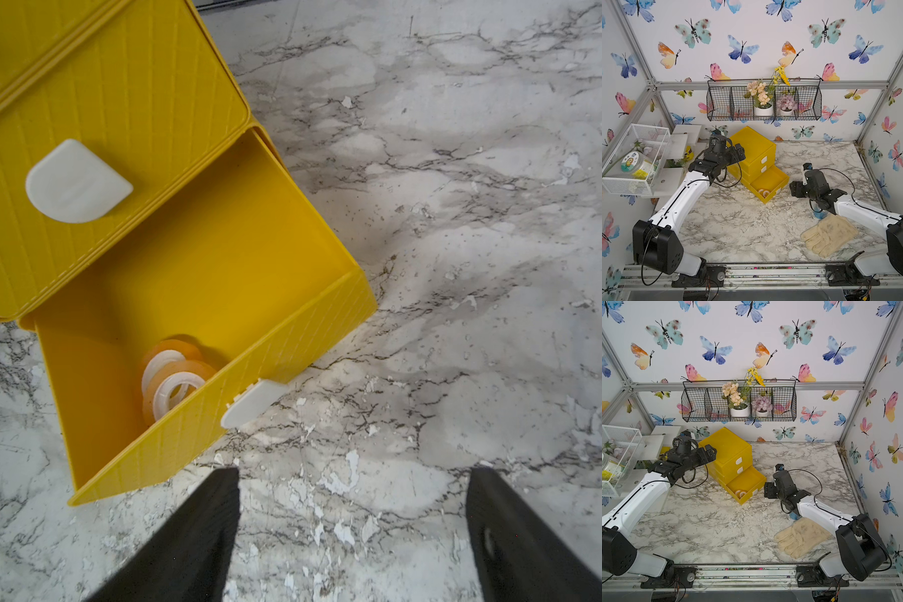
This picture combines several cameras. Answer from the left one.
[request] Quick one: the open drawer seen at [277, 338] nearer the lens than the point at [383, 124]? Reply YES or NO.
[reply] YES.
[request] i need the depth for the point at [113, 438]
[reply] Roughly 22.6 cm.
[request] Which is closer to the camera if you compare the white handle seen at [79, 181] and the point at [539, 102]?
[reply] The white handle seen at [79, 181].
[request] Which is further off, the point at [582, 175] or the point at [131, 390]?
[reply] The point at [131, 390].
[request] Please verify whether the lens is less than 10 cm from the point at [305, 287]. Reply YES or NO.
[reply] NO.
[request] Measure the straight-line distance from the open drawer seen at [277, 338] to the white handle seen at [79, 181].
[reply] Roughly 11.7 cm.
